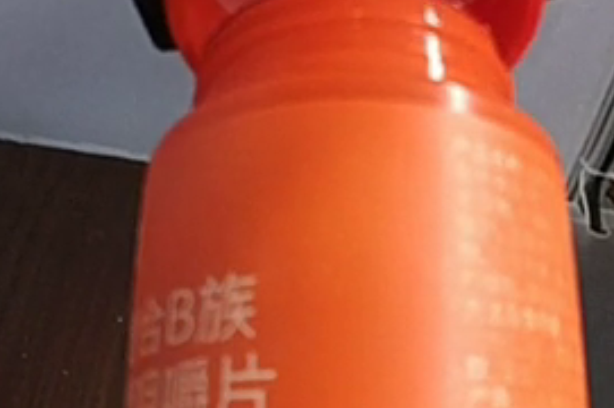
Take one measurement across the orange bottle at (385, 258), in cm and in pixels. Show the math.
Actual size ≈ 4.4 cm
Edges: (139, 258), (572, 258)
Size in pixels = 572 - 139 = 433 px
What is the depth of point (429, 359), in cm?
6.2
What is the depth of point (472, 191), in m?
0.069
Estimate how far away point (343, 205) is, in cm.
6.6
